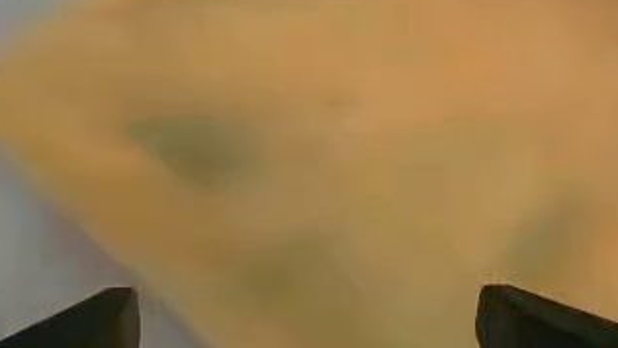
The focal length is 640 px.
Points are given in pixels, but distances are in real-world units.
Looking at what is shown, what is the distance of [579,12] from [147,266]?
0.134 m

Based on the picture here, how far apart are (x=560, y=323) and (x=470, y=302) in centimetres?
7.5

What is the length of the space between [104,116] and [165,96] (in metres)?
0.015

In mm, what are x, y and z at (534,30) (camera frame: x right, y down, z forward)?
(60, -38, 180)

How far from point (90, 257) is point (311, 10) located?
8.3 centimetres

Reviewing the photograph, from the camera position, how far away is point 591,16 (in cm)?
18.5

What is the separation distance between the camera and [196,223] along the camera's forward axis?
0.485 ft

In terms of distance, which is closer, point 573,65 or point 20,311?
point 20,311

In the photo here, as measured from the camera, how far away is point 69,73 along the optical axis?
0.475 ft

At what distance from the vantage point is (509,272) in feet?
0.548

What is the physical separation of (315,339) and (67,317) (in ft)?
0.255

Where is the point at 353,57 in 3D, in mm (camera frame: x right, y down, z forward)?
(11, -30, 167)

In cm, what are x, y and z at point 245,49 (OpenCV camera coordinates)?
(-1.6, -3.0, 15.7)

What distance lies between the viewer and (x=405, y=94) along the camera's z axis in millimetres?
169

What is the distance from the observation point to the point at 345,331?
15.3 centimetres

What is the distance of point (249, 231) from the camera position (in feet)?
0.495

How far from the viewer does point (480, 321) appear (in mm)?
112

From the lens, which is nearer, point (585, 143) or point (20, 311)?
point (20, 311)

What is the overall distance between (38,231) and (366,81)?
0.089m

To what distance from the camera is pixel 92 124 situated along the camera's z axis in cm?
14.5
